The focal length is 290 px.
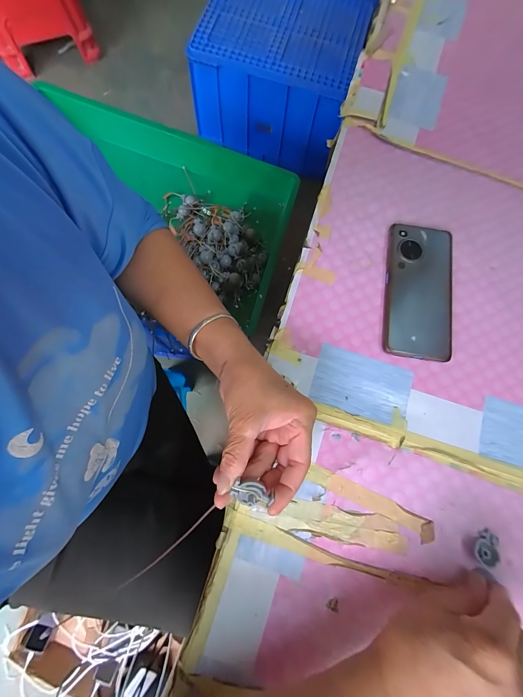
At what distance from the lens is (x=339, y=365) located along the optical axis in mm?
334

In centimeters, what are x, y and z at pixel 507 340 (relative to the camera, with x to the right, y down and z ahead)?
(29.0, -0.9, 34.7)

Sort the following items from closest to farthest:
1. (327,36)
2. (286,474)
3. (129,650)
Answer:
(286,474)
(129,650)
(327,36)

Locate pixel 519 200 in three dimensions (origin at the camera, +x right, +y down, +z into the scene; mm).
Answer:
(342, -196, 390)

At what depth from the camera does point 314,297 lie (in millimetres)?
354

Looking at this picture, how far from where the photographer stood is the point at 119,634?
0.80 meters

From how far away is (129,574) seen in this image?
14.14 inches

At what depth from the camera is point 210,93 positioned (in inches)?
41.54

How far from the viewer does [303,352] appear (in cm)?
33.7

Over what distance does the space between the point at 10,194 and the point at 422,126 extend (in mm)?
503

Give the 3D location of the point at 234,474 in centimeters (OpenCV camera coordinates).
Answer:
(-2.2, 10.4, 24.4)

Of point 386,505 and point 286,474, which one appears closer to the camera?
point 286,474

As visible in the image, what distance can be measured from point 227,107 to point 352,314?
1145 millimetres

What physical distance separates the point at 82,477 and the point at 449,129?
0.61 m

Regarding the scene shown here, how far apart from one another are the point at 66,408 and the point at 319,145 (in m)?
1.20

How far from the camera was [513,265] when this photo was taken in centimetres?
36.8

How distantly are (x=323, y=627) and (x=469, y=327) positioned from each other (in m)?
0.35

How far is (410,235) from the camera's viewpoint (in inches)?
14.21

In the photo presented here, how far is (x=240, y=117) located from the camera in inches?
43.36

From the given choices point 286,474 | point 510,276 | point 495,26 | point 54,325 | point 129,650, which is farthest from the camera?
point 129,650

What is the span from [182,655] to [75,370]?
0.28m

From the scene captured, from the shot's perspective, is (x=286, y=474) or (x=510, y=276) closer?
(x=286, y=474)

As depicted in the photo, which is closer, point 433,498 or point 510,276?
point 433,498
